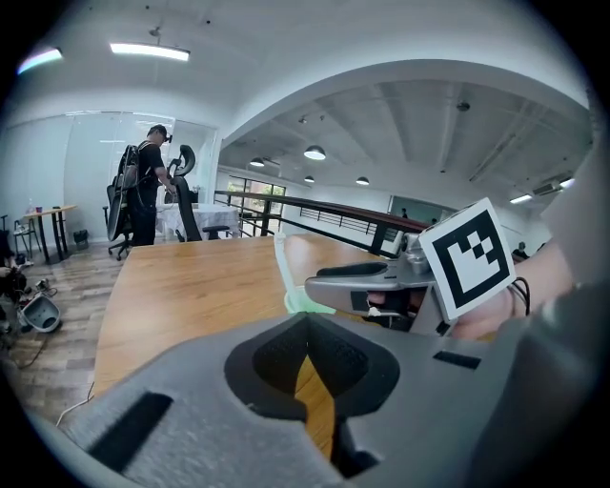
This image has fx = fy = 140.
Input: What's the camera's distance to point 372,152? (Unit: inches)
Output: approximately 192.4 in
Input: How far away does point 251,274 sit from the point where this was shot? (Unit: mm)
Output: approximately 363 mm
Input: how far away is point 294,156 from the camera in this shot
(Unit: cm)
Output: approximately 593.2 cm
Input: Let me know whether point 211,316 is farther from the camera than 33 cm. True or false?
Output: false
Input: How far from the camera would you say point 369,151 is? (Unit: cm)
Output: approximately 488.5 cm
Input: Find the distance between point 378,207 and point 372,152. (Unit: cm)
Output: approximately 243.2 cm
